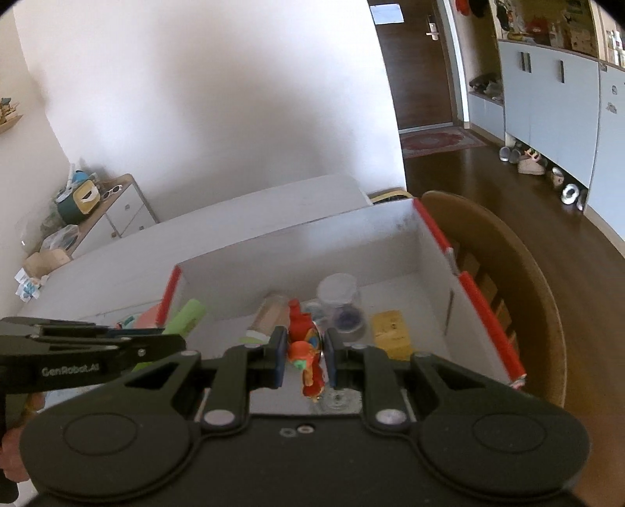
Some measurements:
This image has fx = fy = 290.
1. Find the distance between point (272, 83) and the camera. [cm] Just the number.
94.6
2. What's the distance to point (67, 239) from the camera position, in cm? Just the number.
76.6
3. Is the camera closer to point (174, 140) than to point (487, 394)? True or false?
false
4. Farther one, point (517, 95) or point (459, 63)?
point (459, 63)
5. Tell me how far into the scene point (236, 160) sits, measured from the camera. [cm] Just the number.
115.1
